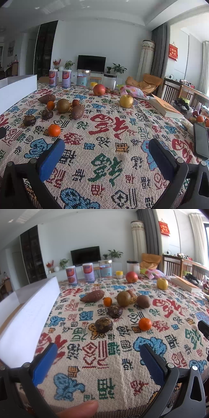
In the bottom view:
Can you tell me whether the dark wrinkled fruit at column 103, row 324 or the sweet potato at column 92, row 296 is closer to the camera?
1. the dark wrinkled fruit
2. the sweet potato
1.
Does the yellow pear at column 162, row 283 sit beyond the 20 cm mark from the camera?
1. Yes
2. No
1.
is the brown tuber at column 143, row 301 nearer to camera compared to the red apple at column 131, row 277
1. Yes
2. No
1.
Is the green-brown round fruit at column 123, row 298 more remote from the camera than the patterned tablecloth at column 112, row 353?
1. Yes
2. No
1.
